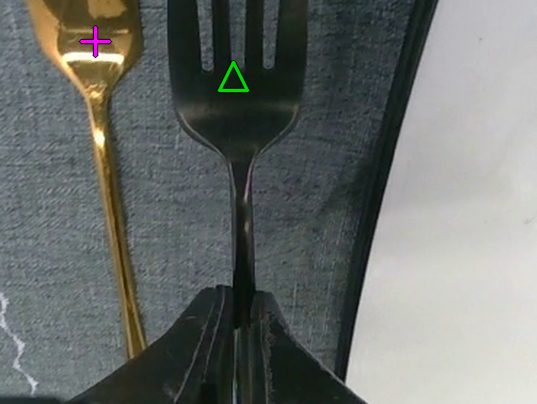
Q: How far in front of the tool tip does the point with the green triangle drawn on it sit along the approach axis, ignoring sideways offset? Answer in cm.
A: 1.2 centimeters.
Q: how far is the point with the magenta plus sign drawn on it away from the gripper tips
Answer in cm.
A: 7.2 centimeters.
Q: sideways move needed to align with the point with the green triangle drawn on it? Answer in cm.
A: Left: 0.1 centimeters.
